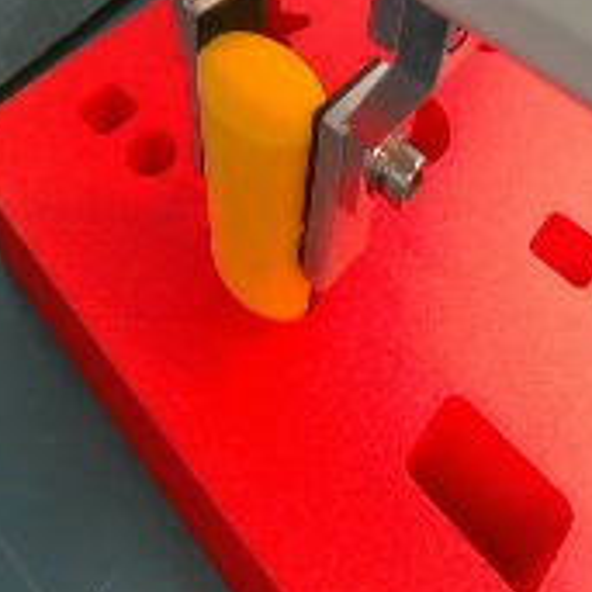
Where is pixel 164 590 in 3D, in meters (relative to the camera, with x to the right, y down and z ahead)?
(-0.042, 0.071, 0.168)

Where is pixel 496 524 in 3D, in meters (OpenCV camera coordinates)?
(0.059, 0.051, 0.166)

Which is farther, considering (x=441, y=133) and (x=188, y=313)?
(x=441, y=133)

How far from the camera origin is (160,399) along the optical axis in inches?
5.70

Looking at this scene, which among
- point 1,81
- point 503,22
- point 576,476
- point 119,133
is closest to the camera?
point 503,22

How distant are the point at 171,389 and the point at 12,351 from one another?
0.096 metres

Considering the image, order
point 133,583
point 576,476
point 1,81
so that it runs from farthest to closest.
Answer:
point 1,81 → point 133,583 → point 576,476

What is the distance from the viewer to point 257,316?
0.159 m

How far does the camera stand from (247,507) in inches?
5.24

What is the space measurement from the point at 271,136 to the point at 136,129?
95 mm

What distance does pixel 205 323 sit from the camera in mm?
157

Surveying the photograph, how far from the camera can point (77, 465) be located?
0.605 ft

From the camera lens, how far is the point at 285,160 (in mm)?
118

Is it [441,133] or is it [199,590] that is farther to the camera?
[441,133]

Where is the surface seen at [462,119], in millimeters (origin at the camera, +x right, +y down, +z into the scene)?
(60, -48, 206)

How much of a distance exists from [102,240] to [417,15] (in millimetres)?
111

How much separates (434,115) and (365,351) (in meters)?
0.089

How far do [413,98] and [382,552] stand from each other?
7.8 cm

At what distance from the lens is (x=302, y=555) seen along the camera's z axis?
12.9 centimetres

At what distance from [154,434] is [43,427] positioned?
0.220 ft

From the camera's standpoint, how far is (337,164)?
0.113m

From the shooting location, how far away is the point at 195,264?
16.7 centimetres
